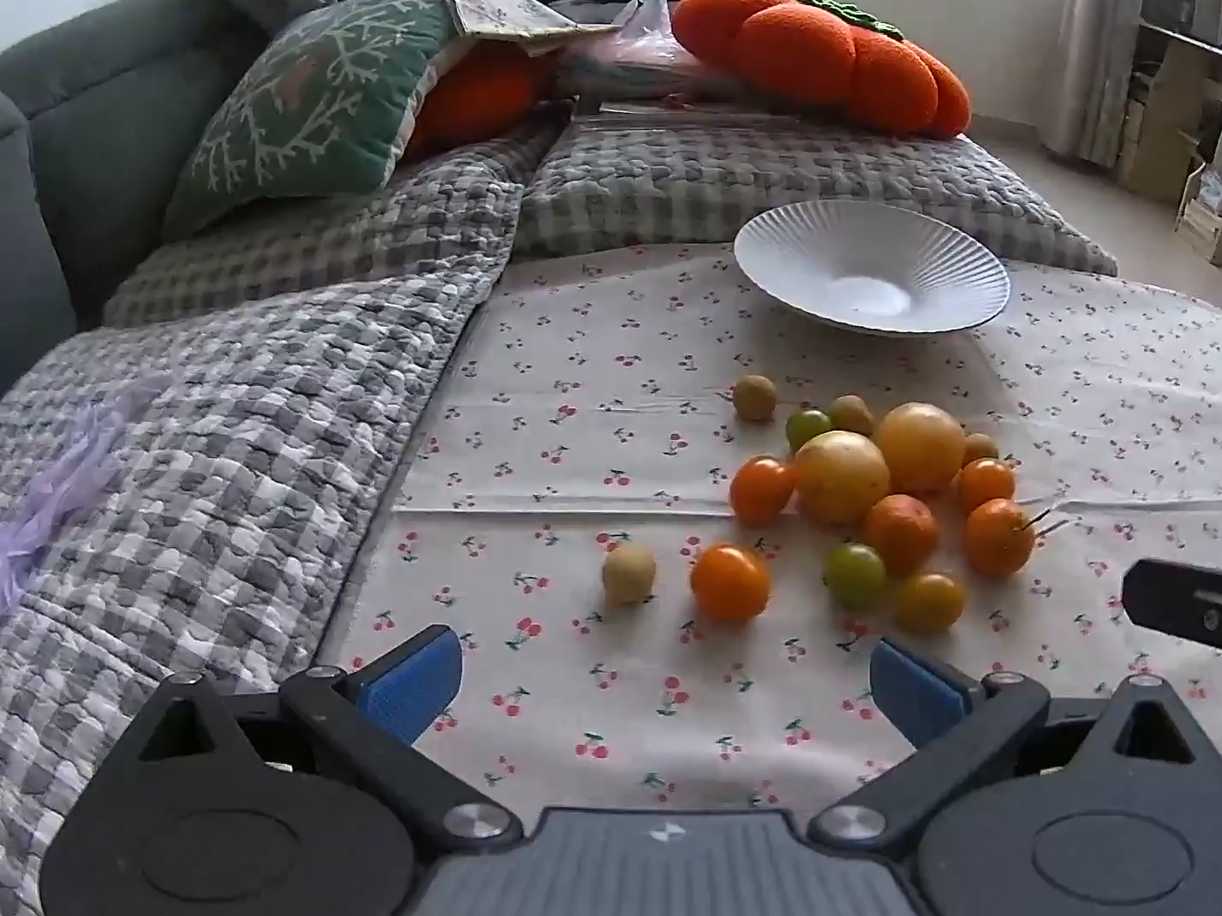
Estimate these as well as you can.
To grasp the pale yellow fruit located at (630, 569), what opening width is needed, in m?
about 0.024m
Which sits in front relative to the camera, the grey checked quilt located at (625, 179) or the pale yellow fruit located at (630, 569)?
the pale yellow fruit
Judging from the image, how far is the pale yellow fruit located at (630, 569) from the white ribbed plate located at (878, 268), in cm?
about 32.0cm
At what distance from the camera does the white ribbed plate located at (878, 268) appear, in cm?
about 45.2cm
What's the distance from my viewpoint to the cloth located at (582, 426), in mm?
about 386mm
